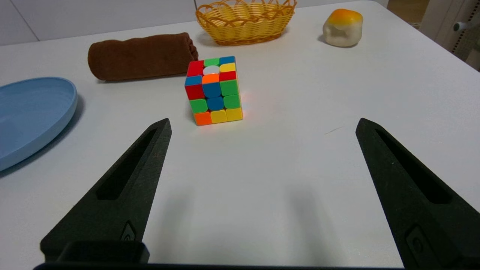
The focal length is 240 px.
depth reading for the plate at (39, 98) = 37.3 centimetres
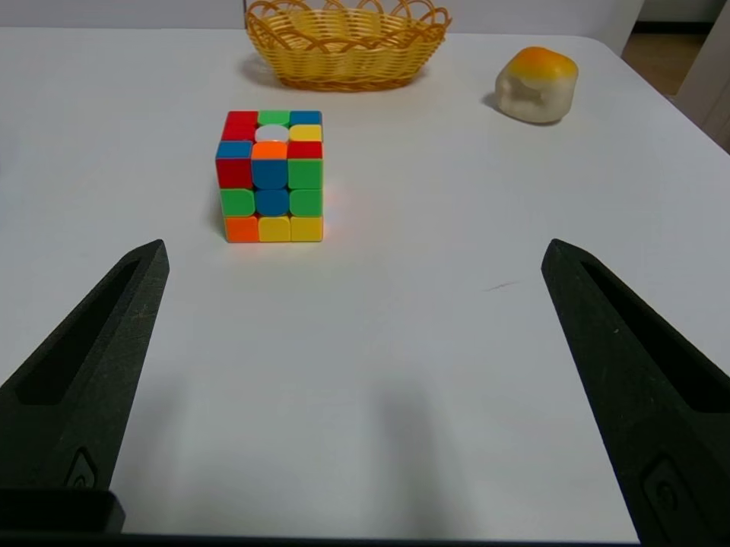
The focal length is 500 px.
depth reading for the colour cube at (271, 145) = 26.4 centimetres
